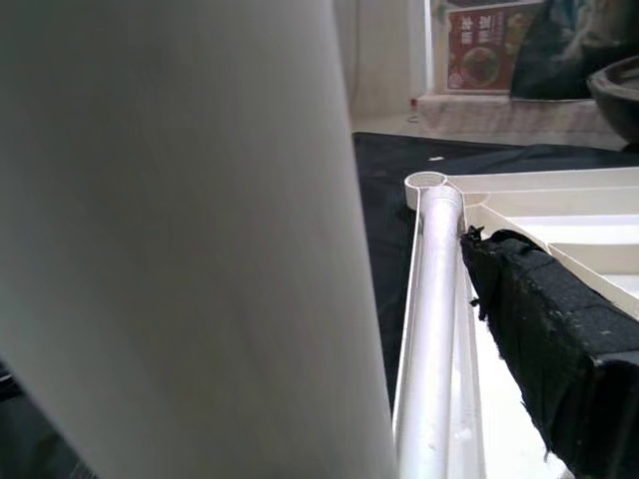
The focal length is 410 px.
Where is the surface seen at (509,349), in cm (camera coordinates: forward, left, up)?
(7.8, -3.7, -2.2)

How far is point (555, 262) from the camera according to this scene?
0.249 ft

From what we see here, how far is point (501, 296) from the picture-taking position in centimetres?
8.4

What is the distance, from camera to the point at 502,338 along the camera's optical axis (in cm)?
8.0

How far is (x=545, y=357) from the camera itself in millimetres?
67

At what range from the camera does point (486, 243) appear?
0.311 ft

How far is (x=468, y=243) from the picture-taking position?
4.06 inches

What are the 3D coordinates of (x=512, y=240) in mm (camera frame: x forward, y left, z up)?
(91, -43, -1)

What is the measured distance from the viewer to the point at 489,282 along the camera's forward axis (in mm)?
89

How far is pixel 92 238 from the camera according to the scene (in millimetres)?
74

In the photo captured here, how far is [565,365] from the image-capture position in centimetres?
6.2

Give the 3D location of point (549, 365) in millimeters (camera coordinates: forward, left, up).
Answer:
(66, -38, -21)
